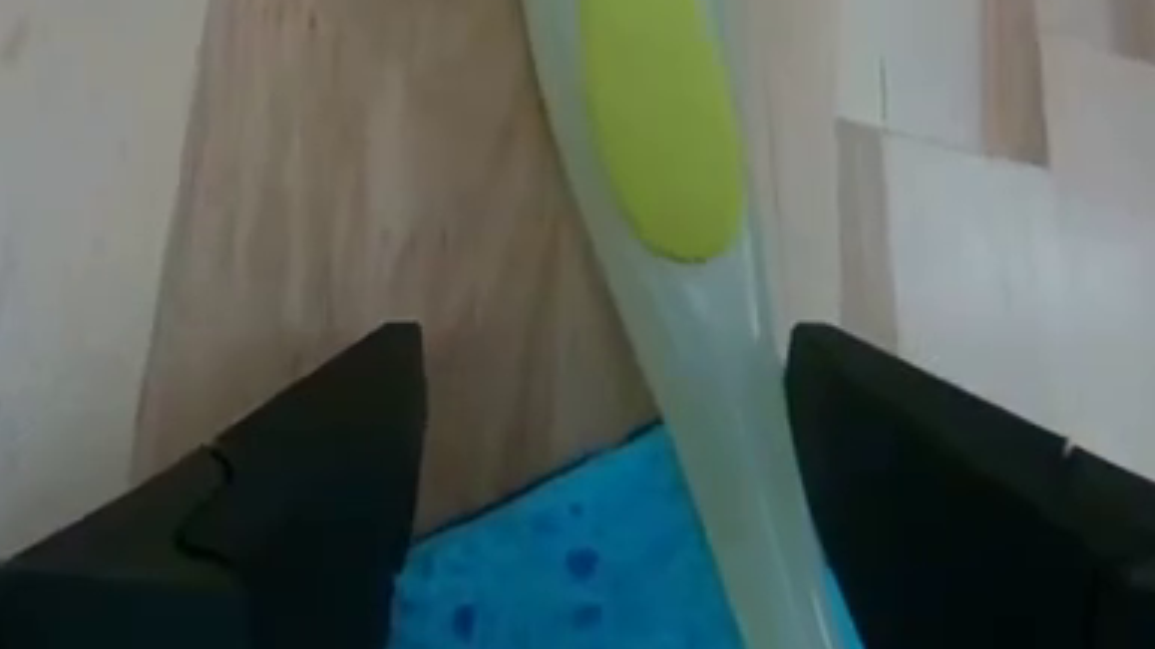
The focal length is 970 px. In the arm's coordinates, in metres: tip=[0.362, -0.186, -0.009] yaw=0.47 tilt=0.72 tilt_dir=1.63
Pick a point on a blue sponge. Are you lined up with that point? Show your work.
Blue sponge: pixel (576, 602)
Spot straight below the gripper: (610, 375)
Offset right in the picture ≈ -0.005 m
Offset up in the picture ≈ -0.023 m
Picture right, in the arm's axes = (cos(yaw), sin(yaw)) = (cos(0.47), sin(0.47)) = (0.892, 0.453)
Picture up, in the arm's axes = (-sin(yaw), cos(yaw)) = (-0.453, 0.892)
Move = offset right * picture right + offset up * picture up = -0.005 * (0.892, 0.453) + (-0.023) * (-0.453, 0.892) = (0.006, -0.023) m
New position = tip + move = (0.362, -0.186) + (0.006, -0.023) = (0.368, -0.209) m
Distance to move = sqrt(0.006^2 + (-0.023)^2) = 0.024 m
Lined up (within 0.02 m)? 0.024 >= 0.02, so no
